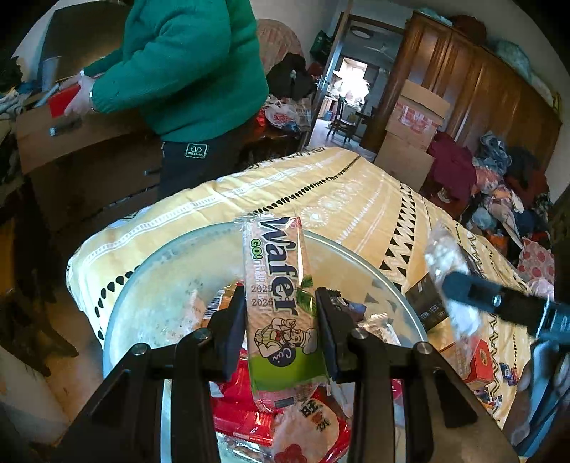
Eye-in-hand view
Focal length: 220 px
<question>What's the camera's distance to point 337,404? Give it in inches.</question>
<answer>Approximately 5.7 inches</answer>
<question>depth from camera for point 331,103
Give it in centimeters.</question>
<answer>Approximately 435.8 centimeters</answer>
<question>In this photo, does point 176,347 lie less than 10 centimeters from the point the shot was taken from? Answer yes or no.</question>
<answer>Yes</answer>
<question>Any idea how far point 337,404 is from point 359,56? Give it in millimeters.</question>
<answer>Approximately 5247 millimeters</answer>
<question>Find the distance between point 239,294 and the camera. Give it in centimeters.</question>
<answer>Approximately 10.3 centimeters</answer>
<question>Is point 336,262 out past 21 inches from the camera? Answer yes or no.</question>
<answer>No</answer>
